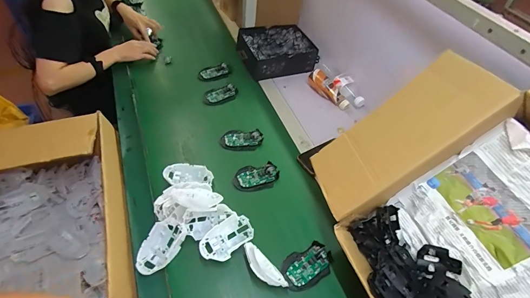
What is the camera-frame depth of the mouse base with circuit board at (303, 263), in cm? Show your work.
Edge pixels: (284, 277), (330, 251)
Actual size across the view: about 11.0 cm
Size in pixels = sqrt((330 - 284)^2 + (277 - 251)^2) = 53 px
Focal length: about 310 px
Depth = focal length * actual size / size in pixels = 310 * 11.0 / 53 = 64.3 cm
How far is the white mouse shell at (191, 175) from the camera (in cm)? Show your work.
Edge pixels: (162, 174), (213, 175)
Actual size across the view: about 12.2 cm
Size in pixels = sqrt((213 - 162)^2 + (175 - 174)^2) = 51 px
Depth = focal length * actual size / size in pixels = 310 * 12.2 / 51 = 74.2 cm
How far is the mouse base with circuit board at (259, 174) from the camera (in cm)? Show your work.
Edge pixels: (232, 182), (279, 171)
Actual size across the view: about 12.1 cm
Size in pixels = sqrt((279 - 232)^2 + (182 - 171)^2) = 48 px
Depth = focal length * actual size / size in pixels = 310 * 12.1 / 48 = 78.1 cm
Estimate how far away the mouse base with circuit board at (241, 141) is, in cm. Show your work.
Edge pixels: (219, 141), (263, 139)
Actual size across the view: about 12.0 cm
Size in pixels = sqrt((263 - 219)^2 + (141 - 139)^2) = 44 px
Depth = focal length * actual size / size in pixels = 310 * 12.0 / 44 = 84.5 cm
